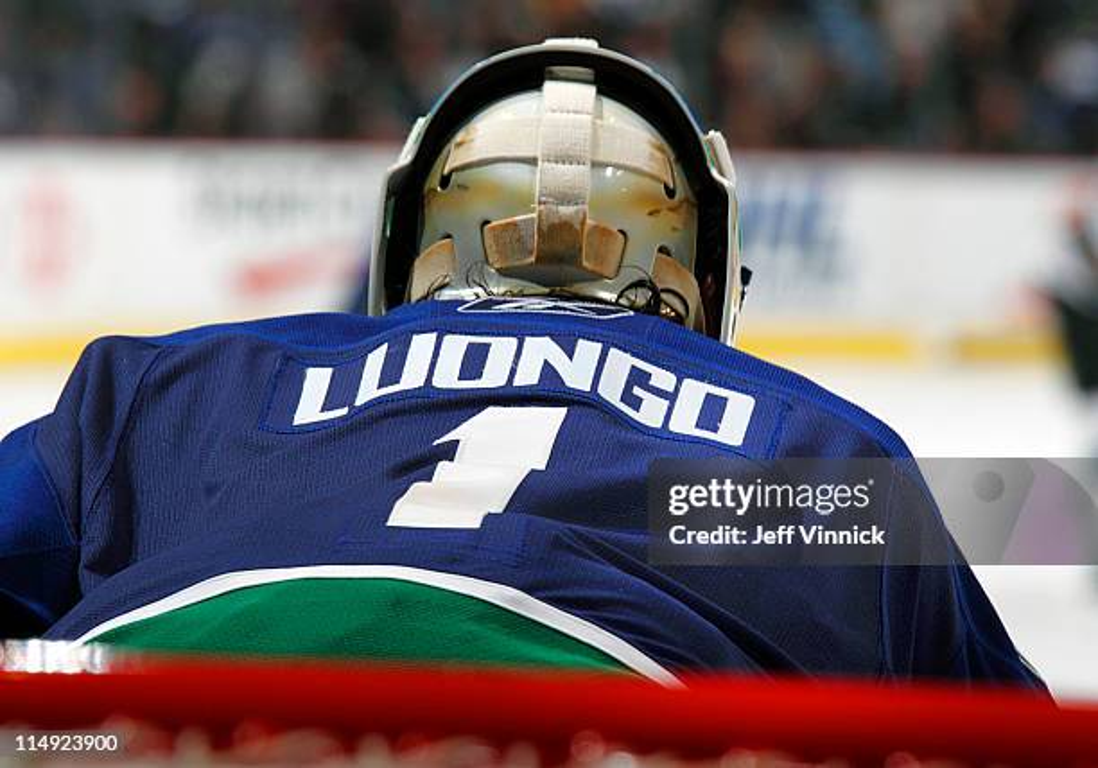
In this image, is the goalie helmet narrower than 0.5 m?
yes
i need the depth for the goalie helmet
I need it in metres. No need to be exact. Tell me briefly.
Looks like 2.1 m.
